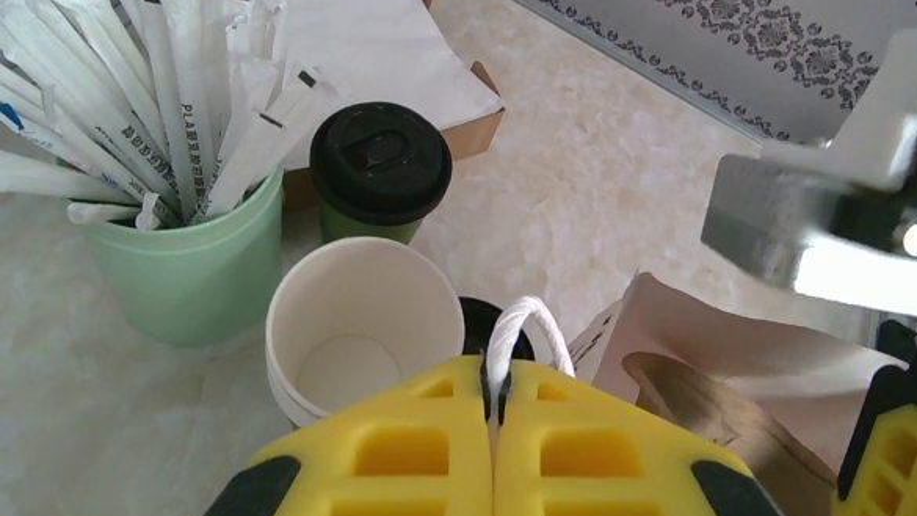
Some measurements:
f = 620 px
end effector tip to the open paper cup @ x=364, y=328 distance (inches): 11.5
measured fingertip distance to the black-lidded green cup @ x=380, y=165 (inches): 11.4
